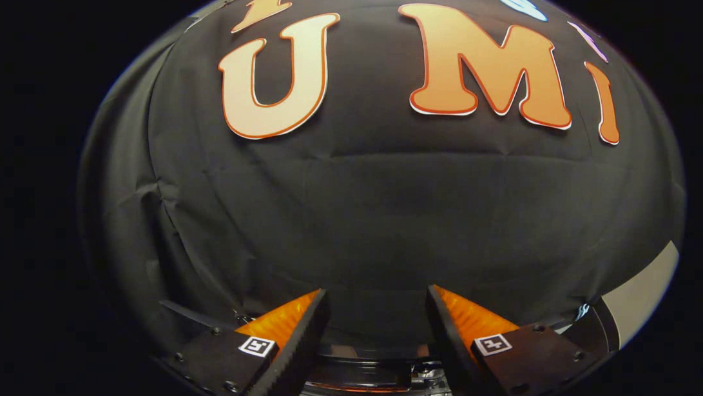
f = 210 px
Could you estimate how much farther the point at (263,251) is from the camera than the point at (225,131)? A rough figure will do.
4 inches
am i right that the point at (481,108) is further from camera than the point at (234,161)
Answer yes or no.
no
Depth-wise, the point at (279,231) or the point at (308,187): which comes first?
the point at (308,187)
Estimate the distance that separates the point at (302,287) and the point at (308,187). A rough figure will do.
13 inches
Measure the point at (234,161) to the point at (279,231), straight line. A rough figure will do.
8 inches
